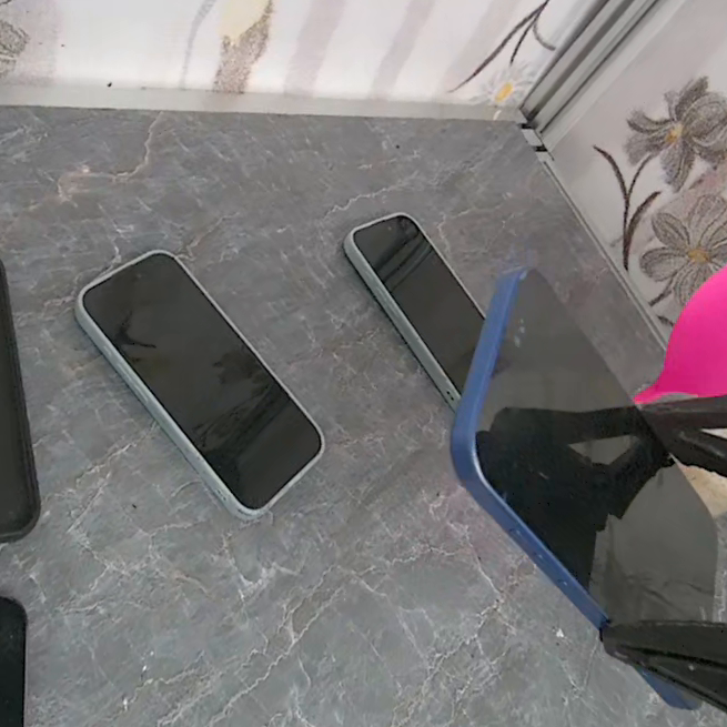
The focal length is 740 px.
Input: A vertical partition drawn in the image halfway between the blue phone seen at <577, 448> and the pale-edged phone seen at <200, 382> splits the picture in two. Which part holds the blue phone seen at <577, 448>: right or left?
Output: right
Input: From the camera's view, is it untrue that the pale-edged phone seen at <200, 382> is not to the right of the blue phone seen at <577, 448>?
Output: no
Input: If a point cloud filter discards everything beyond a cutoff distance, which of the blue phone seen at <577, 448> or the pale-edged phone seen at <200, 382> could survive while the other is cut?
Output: the blue phone
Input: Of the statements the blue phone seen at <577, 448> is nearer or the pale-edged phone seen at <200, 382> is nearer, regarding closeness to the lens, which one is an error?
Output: the pale-edged phone is nearer
